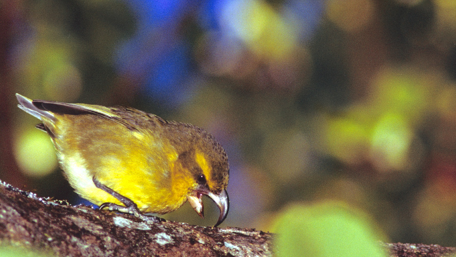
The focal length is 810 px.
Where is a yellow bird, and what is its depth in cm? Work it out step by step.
Pixel: (134, 158)
Endpoints: (20, 107), (226, 188)
Size in pixels = √((226 − 20)² + (188 − 107)²) = 221 px
True size ≈ 12.5 cm
Depth = focal length × true size ÷ size in pixels = 810 × 12.5 ÷ 221 = 45.8 cm
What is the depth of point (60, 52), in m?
0.66
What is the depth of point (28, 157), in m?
0.59
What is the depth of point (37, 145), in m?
0.59
